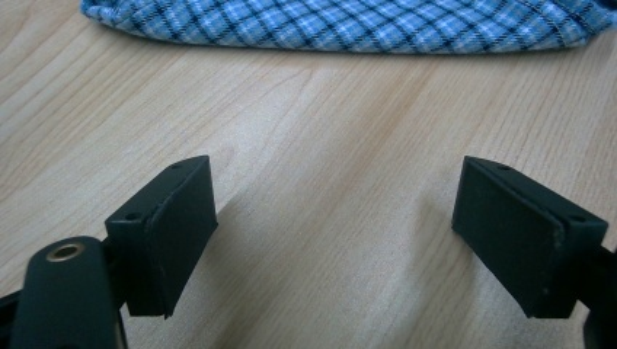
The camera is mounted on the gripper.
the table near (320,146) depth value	11.7 centimeters
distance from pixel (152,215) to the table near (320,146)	6.7 centimeters
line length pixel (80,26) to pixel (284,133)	11.1 centimeters
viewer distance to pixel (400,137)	11.8 centimeters
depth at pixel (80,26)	14.4 centimeters
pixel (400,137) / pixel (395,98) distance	1.9 centimeters
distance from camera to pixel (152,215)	6.4 centimeters
